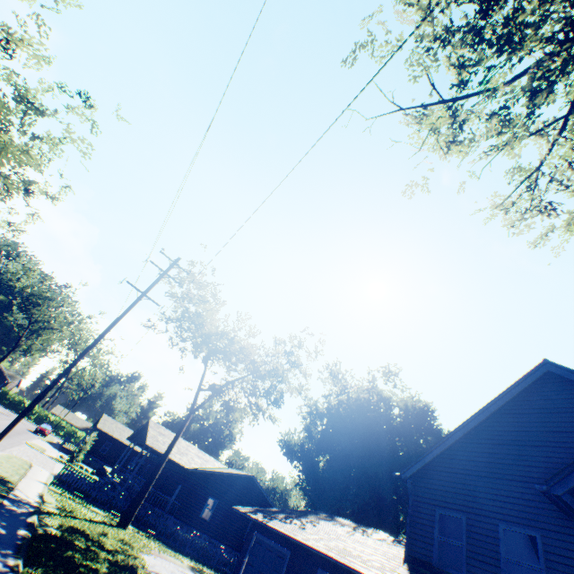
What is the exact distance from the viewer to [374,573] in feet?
30.9

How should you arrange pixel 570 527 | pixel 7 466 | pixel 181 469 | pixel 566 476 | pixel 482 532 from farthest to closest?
pixel 181 469 → pixel 7 466 → pixel 482 532 → pixel 570 527 → pixel 566 476

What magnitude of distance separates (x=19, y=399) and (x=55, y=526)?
7582 centimetres

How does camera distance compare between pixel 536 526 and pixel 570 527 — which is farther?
pixel 536 526

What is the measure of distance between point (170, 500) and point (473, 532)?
27.4 m

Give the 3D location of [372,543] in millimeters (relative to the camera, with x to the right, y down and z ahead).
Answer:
(3910, 11730, 13102)

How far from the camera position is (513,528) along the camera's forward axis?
8414mm

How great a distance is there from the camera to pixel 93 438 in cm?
3297

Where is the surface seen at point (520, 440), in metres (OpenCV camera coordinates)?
(7.91, 5.20, 9.71)

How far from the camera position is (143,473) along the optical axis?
38469 mm

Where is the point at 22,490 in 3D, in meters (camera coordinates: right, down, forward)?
(-12.28, 9.44, 13.34)

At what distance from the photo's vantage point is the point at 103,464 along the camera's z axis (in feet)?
146

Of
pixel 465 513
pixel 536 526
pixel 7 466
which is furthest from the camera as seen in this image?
pixel 7 466

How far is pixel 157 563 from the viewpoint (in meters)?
14.3

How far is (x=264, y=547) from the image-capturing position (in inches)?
589

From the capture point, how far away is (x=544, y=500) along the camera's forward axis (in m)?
8.34

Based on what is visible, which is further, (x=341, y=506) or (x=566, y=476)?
(x=341, y=506)

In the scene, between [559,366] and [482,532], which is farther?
[559,366]

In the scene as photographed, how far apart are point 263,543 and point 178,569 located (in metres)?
4.78

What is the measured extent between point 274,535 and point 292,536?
3.39 meters

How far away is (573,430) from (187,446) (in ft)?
102

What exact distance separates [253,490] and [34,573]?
25.0 metres

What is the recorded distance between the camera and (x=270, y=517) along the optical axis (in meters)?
15.3
